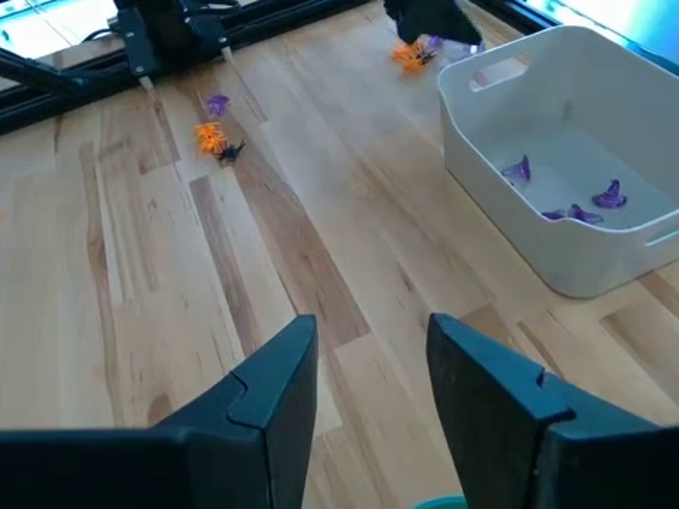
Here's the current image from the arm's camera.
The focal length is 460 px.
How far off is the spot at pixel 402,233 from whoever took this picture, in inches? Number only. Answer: 15
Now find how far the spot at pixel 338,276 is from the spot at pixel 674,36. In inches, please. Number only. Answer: 19
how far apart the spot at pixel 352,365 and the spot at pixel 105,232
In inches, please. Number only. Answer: 11
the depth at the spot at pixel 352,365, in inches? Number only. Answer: 12
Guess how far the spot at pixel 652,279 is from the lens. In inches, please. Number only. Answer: 12
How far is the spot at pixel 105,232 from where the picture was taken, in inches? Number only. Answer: 17
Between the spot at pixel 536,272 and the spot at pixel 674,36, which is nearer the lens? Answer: spot at pixel 536,272
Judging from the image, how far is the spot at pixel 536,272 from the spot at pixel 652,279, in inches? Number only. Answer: 3
